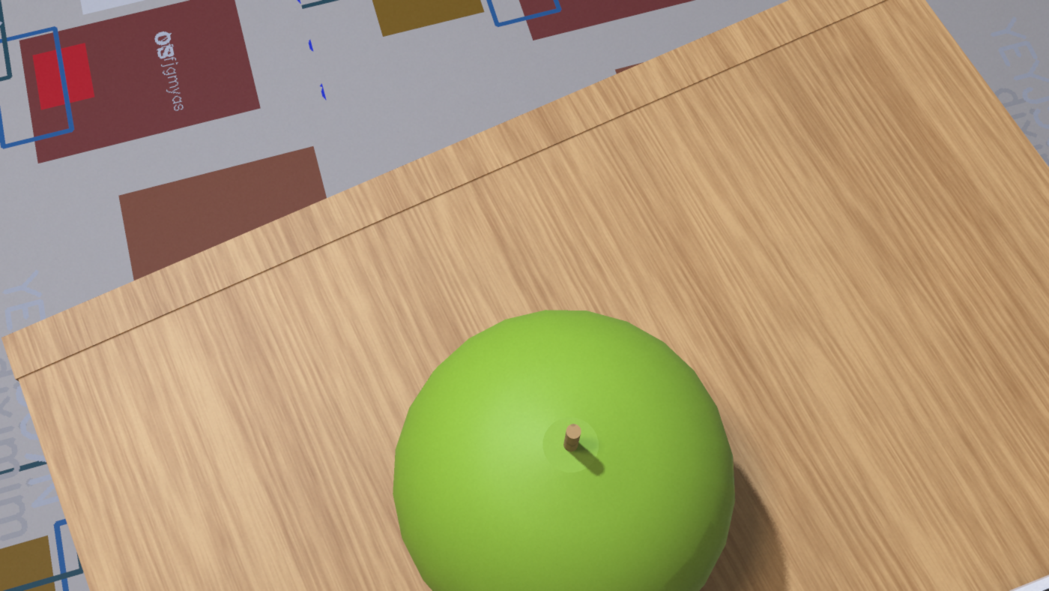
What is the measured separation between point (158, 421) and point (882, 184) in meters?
0.19

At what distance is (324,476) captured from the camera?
0.809 ft

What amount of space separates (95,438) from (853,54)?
21.7 centimetres

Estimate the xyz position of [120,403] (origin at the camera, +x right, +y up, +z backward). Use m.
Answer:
(-0.096, -0.026, -0.252)

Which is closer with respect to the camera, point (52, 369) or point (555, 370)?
point (555, 370)

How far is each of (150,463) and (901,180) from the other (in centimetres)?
19.9

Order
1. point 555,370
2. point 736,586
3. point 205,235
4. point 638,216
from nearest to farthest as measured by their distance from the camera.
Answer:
point 555,370 → point 736,586 → point 638,216 → point 205,235

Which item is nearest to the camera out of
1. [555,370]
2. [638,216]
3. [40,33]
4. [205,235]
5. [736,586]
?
[555,370]

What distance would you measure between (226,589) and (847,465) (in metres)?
0.14

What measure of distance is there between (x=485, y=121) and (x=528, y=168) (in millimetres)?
548

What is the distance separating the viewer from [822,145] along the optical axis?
0.28m

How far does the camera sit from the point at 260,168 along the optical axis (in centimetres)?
79.7

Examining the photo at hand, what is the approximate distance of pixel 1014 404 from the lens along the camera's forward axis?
25.4 cm

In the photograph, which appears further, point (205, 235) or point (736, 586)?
point (205, 235)

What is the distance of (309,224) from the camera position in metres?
0.27

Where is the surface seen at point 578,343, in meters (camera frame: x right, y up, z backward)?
(0.010, -0.009, -0.198)

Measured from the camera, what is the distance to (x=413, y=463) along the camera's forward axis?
0.20 metres

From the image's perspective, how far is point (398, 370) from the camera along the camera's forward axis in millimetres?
256

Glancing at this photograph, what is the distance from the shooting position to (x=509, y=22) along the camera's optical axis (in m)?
0.84

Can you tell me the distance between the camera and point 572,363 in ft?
0.64

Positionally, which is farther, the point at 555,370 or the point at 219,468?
the point at 219,468

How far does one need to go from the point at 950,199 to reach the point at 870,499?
0.08 metres

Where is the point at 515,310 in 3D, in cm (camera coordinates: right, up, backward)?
(-0.2, -0.4, -26.1)
